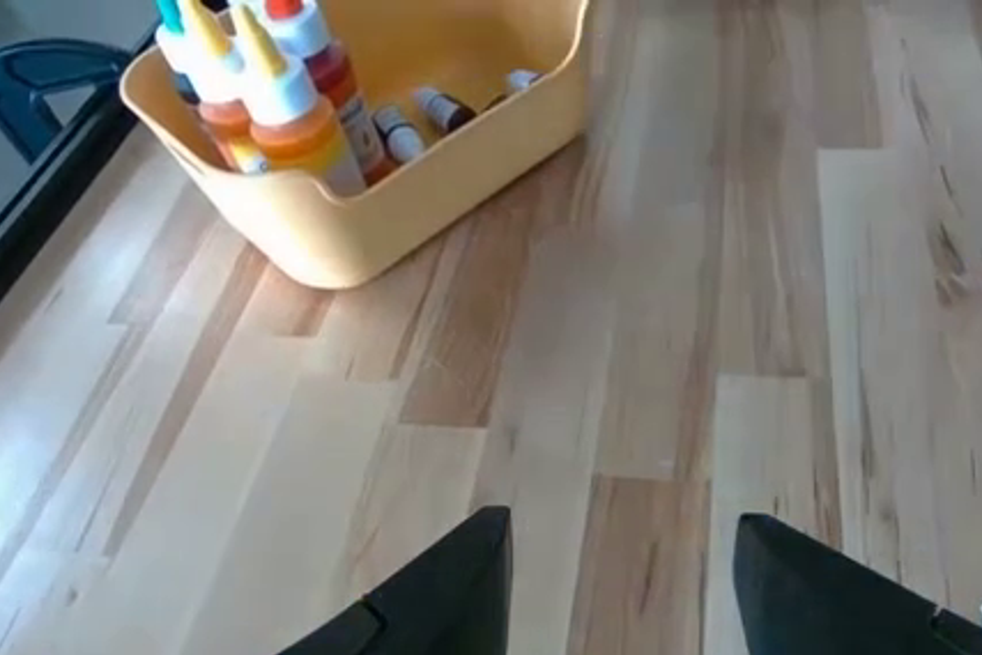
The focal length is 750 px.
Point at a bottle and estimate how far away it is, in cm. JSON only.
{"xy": [297, 134], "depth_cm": 29.2}
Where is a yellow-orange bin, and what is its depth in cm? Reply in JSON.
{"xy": [445, 44], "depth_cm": 42.9}
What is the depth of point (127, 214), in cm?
41.3
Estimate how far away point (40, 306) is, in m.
0.376
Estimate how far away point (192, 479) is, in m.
0.300
